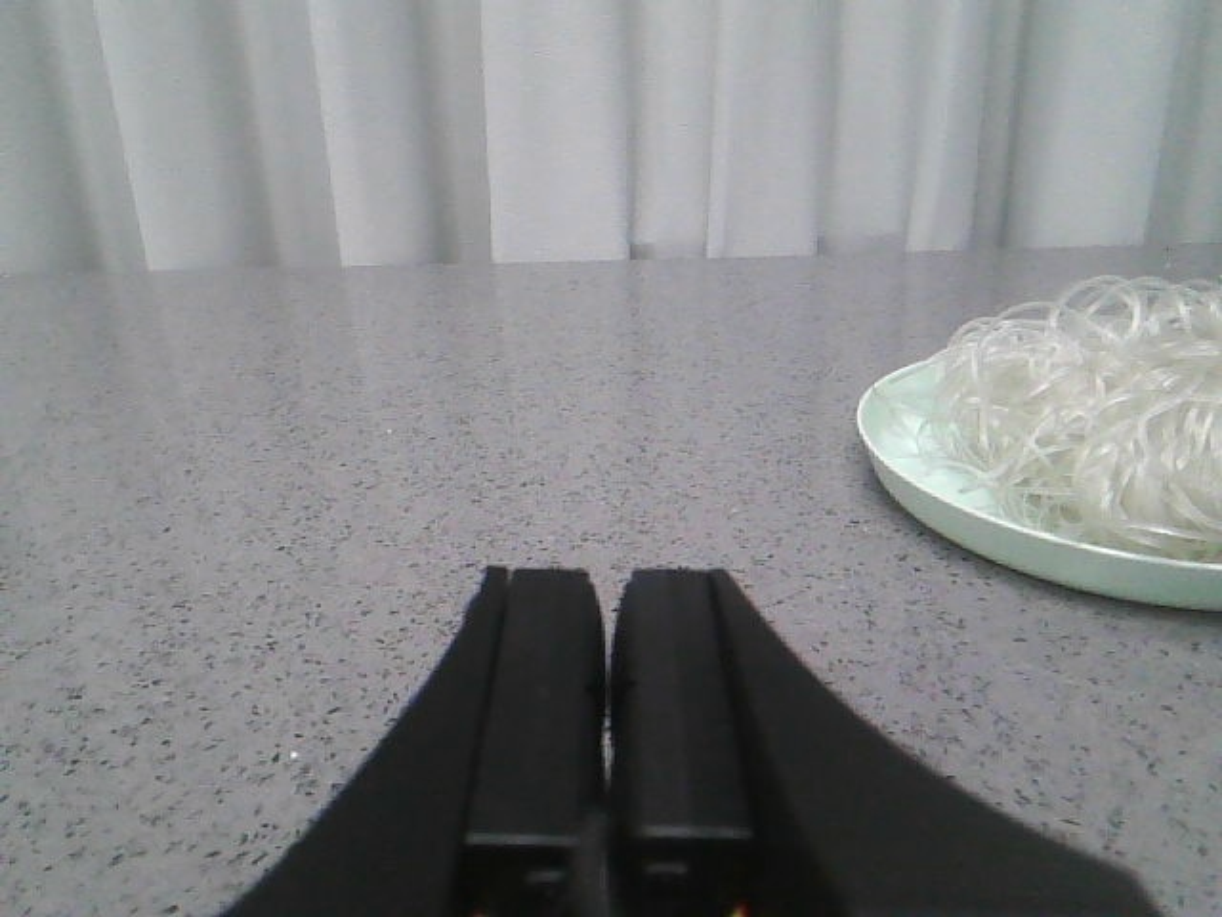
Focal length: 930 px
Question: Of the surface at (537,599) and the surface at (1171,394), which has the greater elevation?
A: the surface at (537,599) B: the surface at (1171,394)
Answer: A

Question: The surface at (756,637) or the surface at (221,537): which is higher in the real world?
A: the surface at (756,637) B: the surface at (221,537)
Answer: A

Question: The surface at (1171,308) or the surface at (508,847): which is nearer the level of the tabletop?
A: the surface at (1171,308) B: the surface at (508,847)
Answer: A

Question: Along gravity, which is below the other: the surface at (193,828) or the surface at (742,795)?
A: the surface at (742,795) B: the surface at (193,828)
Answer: B

